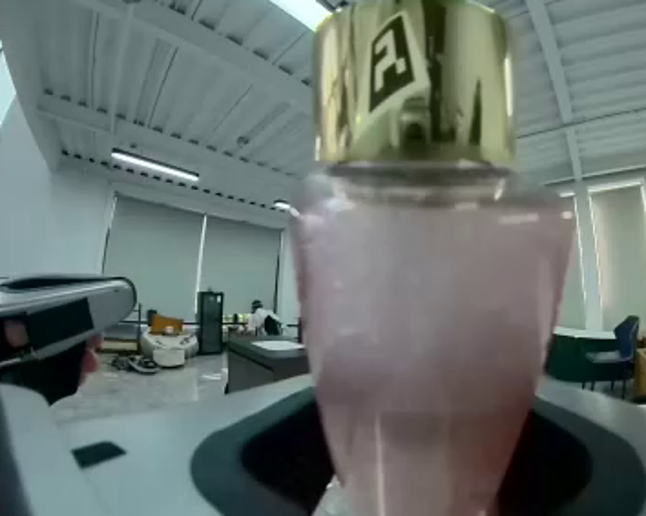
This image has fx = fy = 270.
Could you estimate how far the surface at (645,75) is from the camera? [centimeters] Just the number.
99.0
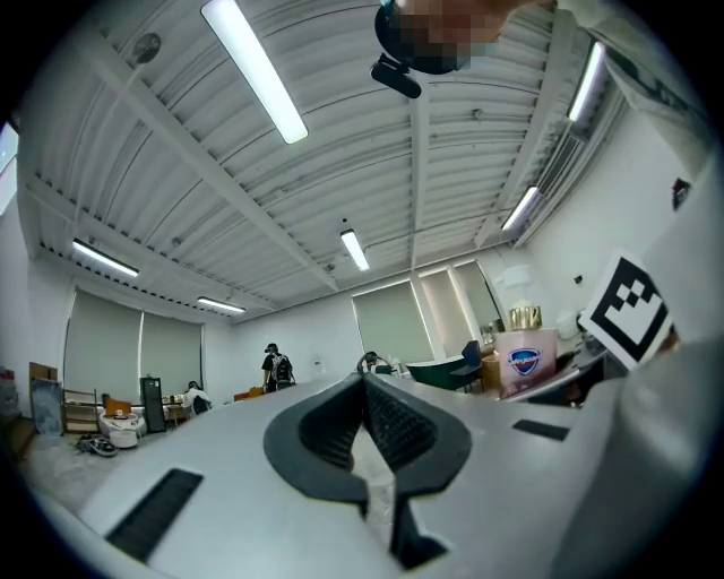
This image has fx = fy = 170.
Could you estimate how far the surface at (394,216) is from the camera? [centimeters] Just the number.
256.1
